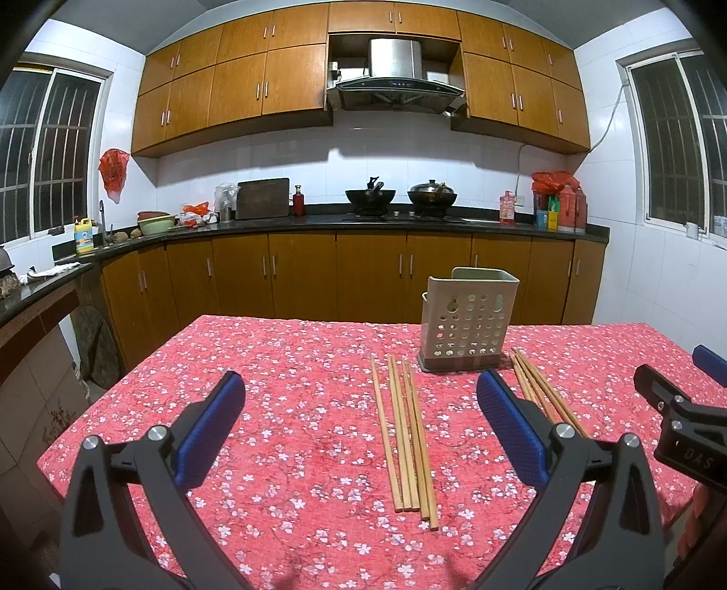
Q1. In this photo, does point (551, 405) lie less than 0.69 m from the point the shot was taken from? Write 1 for yes and 0 for no.
A1. 1

Q2. Which of the two, point (132, 380) or point (262, 213), is further from the camera? Answer in a sentence.
A2. When point (132, 380) and point (262, 213) are compared by camera distance, the farther is point (262, 213).

Q3. How far into the scene is point (186, 243), counting from the camera? Answer in a sentence.
A3. The depth at point (186, 243) is 1.47 m.

Q4. Does the gap between the lens and point (255, 133) exceed 3 m? Write 1 for yes and 0 for no.
A4. 0

Q5. Tell me the distance from the camera to point (259, 114). Answer in a sentence.
A5. The depth at point (259, 114) is 1.42 m.

Q6. How far from the camera would you say point (442, 81) is? Answer in a sentence.
A6. The estimated depth of point (442, 81) from the camera is 1.64 m.

